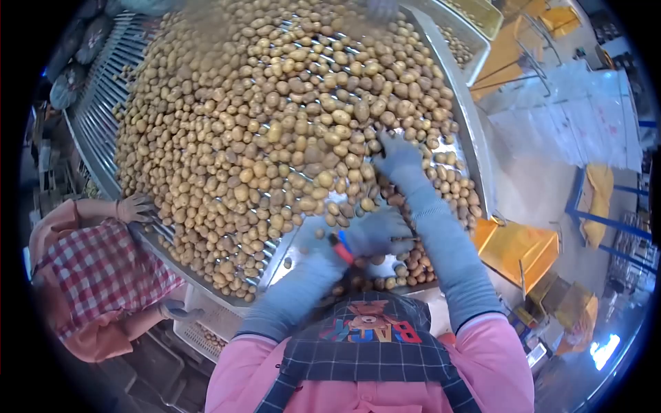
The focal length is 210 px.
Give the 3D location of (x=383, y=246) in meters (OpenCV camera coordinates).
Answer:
(0.076, 0.090, 0.390)

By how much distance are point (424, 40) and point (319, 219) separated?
54.4 cm

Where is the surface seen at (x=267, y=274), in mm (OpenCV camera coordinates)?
(-211, 210, 540)

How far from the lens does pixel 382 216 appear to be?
0.403m

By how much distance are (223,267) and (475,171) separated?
73.0cm

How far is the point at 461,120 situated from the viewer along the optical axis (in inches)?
17.83

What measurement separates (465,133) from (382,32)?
341mm

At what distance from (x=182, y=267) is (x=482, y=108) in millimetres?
2045

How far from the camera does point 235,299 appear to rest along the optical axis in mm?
519

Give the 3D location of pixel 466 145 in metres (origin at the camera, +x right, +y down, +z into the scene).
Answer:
(0.324, -0.143, 0.478)

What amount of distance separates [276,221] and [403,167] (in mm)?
308

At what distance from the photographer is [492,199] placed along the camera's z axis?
1.626 ft

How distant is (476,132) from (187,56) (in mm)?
786

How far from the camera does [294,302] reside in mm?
337

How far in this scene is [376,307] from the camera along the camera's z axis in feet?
1.102

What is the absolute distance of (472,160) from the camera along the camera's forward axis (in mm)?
481

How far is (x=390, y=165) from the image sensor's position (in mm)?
399

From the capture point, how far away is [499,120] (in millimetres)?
1254
